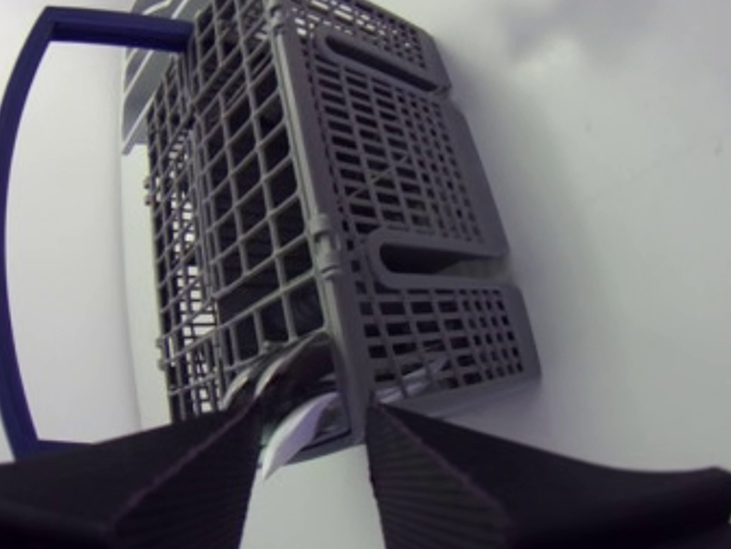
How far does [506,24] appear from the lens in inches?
9.17

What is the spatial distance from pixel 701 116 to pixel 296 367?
7.34 inches

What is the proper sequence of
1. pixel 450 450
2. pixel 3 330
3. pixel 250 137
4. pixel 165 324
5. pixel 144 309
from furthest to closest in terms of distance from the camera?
1. pixel 144 309
2. pixel 165 324
3. pixel 250 137
4. pixel 3 330
5. pixel 450 450

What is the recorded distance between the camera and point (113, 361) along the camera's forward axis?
2.166 ft

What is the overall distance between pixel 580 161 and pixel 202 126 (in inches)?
6.95

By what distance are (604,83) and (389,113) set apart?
102mm

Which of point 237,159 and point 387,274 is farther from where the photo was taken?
point 237,159

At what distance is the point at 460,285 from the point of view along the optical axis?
0.647 feet

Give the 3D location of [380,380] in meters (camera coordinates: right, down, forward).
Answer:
(0.005, 0.033, 0.152)

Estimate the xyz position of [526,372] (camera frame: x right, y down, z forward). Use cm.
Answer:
(7.2, 4.3, 20.9)

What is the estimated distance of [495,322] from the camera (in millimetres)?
207

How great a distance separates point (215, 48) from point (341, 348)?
0.16 metres

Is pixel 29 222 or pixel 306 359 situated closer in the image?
pixel 306 359

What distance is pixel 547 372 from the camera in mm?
216

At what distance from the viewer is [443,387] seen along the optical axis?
0.569ft

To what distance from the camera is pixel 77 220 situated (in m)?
0.70

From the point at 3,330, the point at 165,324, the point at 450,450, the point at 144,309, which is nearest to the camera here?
the point at 450,450

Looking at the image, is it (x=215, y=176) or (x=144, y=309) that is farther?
(x=144, y=309)

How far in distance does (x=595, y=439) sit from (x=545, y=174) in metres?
0.12

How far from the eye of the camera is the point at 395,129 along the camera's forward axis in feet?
0.69

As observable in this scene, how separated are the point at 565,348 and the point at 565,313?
1.6cm

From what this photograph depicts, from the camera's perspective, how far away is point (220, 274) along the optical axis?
0.648 ft

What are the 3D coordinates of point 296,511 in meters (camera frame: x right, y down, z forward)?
(-0.052, 0.187, 0.355)
